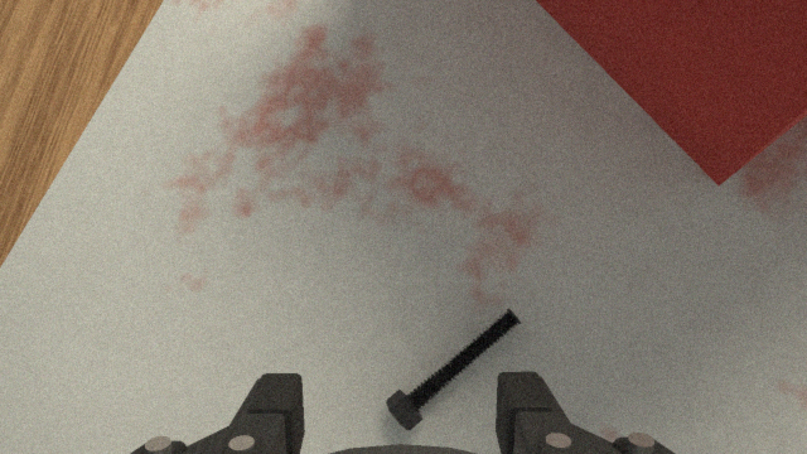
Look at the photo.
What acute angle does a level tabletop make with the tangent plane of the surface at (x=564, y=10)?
~90°.
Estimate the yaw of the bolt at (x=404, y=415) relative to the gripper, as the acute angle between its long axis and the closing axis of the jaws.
~39°.
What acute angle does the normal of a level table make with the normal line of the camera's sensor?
~15°.
